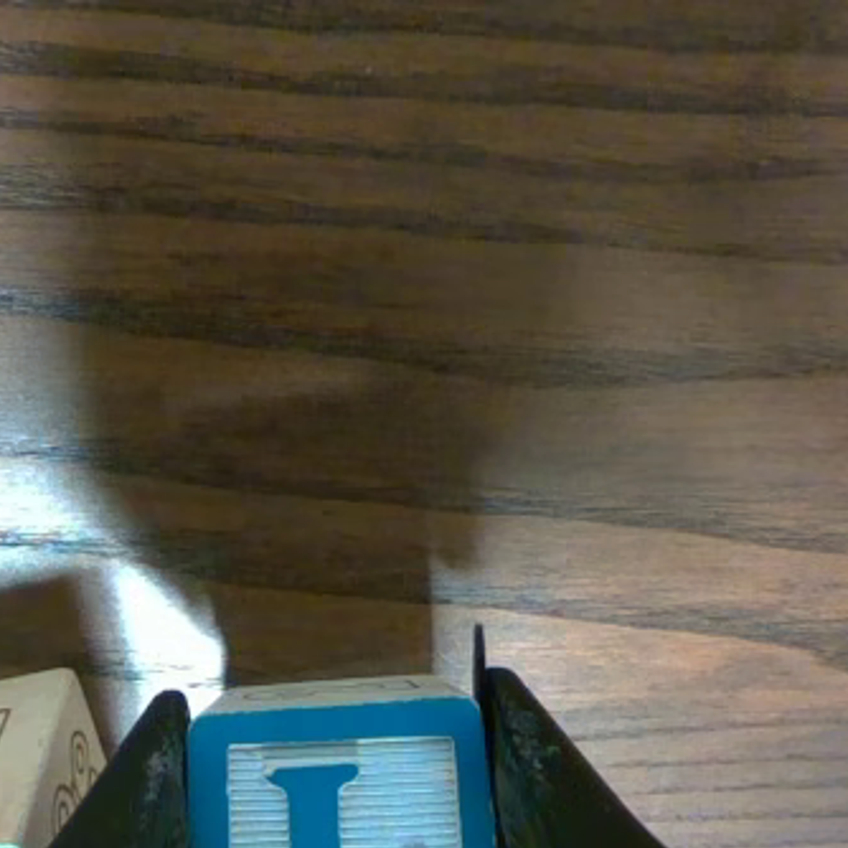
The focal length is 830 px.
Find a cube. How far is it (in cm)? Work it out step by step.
Position in the image: (336, 765)
Edge pixels: (189, 794), (488, 794)
Size in pixels = 488 - 189 = 299 px
True size ~ 3.0 cm
Depth = focal length * true size / size in pixels = 830 * 3.0 / 299 = 8.3 cm
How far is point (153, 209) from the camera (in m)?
0.09
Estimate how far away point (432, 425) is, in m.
0.10
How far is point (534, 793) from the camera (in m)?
0.07
